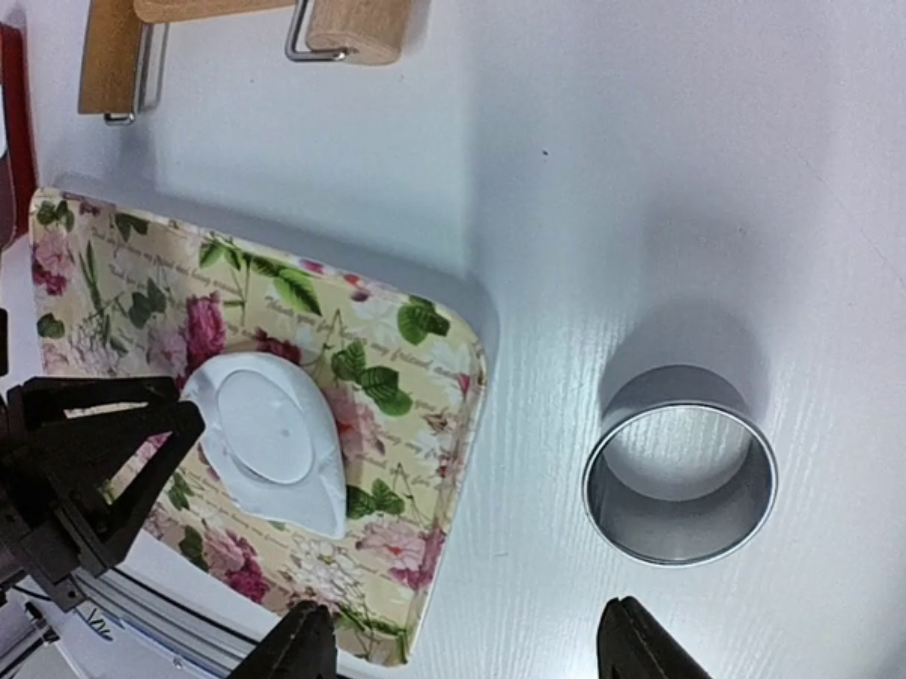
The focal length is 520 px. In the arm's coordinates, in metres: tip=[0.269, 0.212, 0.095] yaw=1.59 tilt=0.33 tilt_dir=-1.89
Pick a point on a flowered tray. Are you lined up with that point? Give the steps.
Flowered tray: at (142, 292)
Where the gripper would land: (562, 413)
Offset right in the image ≈ -0.209 m
Offset up in the image ≈ 0.036 m
Image right, in the arm's axes = (cos(yaw), sin(yaw)) = (cos(1.59), sin(1.59)) = (-0.019, 1.000)
Image up, in the arm's axes = (-sin(yaw), cos(yaw)) = (-1.000, -0.019)
Move = offset right × image right + offset up × image up = -0.209 × (-0.019, 1.000) + 0.036 × (-1.000, -0.019) = (-0.032, -0.210) m
Goal = tip + move = (0.269, 0.212) + (-0.032, -0.210) = (0.237, 0.002) m
Length of the move = √((-0.032)² + (-0.210)²) = 0.212 m
Lined up (within 0.02 m)? 0.212 ≥ 0.02, so no
